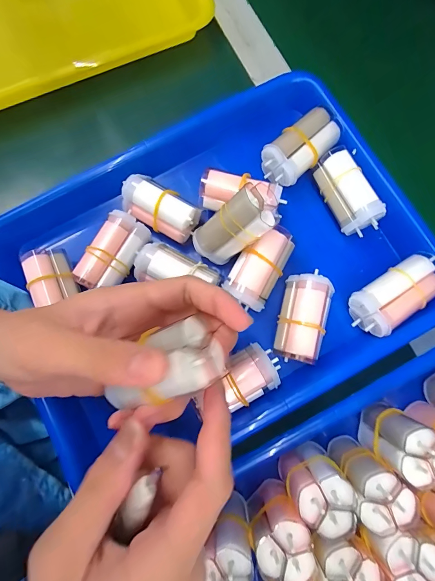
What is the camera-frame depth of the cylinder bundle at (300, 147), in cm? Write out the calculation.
Edges: (264, 178), (332, 120)
Real size across the line of sight ≈ 7.6 cm
Apparent size = sqrt((332 - 264)^2 + (178 - 120)^2) = 89 px
Focal length ≈ 310 px
Depth = focal length * real size / apparent size = 310 * 7.6 / 89 = 26.5 cm
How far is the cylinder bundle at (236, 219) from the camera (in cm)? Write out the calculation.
Edges: (197, 253), (261, 195)
Real size across the line of sight ≈ 6.5 cm
Apparent size = sqrt((261 - 197)^2 + (253 - 195)^2) = 86 px
Depth = focal length * real size / apparent size = 310 * 6.5 / 86 = 23.4 cm
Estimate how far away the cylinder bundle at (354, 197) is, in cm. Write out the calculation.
Edges: (332, 150), (377, 228)
Real size across the line of sight ≈ 7.5 cm
Apparent size = sqrt((377 - 332)^2 + (228 - 150)^2) = 90 px
Depth = focal length * real size / apparent size = 310 * 7.5 / 90 = 25.8 cm
